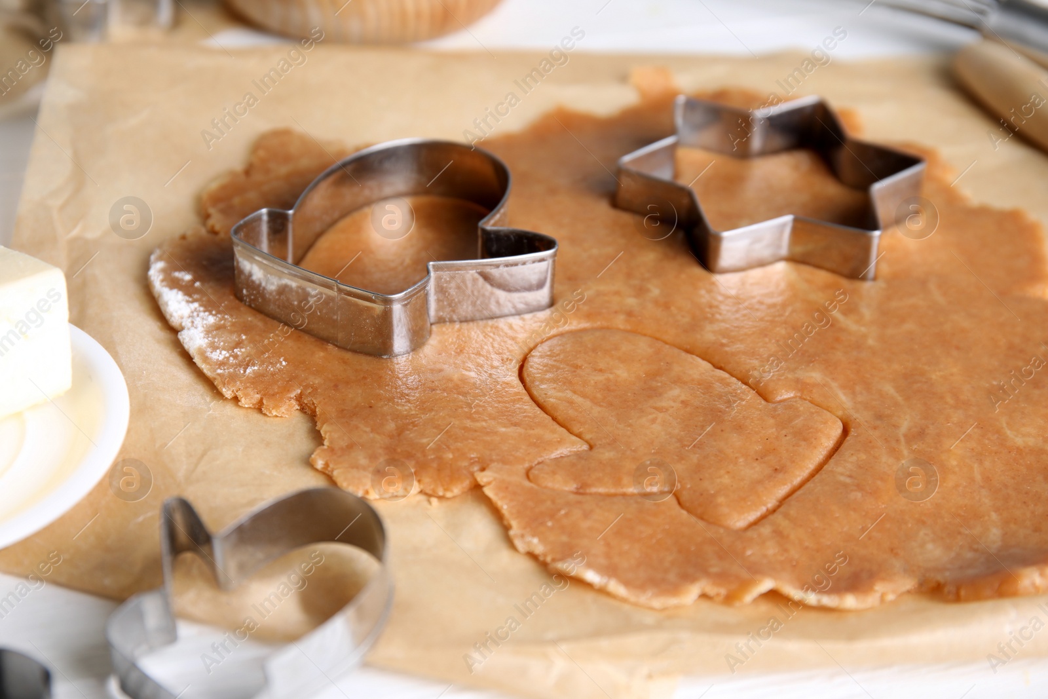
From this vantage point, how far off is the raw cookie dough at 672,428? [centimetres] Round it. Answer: Roughly 29 cm from the viewpoint.
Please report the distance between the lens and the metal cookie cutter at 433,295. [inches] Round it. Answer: I'd estimate 12 in.
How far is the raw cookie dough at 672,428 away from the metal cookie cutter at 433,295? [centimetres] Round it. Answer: Looks like 6 cm.
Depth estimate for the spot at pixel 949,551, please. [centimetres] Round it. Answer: The depth is 27 cm.
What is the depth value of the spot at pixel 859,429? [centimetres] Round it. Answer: Roughly 29 cm from the viewpoint.
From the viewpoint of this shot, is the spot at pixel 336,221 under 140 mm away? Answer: no
